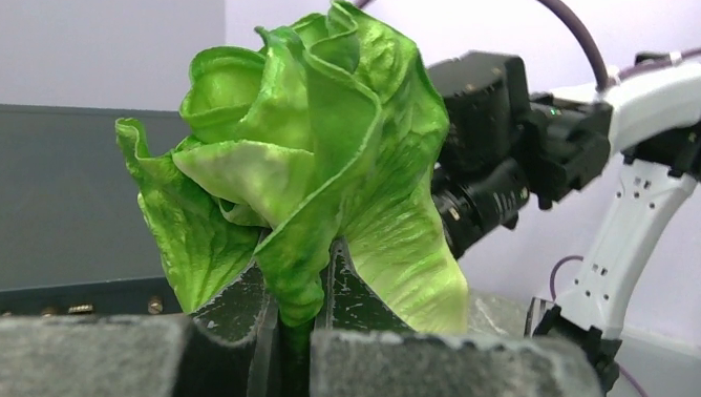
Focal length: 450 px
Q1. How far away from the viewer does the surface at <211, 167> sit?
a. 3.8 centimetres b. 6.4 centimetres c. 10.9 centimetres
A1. c

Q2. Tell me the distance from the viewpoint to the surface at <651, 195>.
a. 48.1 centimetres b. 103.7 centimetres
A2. a

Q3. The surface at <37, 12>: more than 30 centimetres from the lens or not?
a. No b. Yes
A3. b

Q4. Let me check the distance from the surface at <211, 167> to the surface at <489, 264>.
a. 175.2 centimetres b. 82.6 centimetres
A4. b

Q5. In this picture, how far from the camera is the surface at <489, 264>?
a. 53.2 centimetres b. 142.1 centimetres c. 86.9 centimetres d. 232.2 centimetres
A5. c

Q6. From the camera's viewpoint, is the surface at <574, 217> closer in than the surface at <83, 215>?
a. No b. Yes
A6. a

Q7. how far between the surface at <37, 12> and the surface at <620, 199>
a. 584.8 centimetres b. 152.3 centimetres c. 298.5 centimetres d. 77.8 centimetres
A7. d

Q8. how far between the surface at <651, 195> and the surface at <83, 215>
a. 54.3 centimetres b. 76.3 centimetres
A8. a

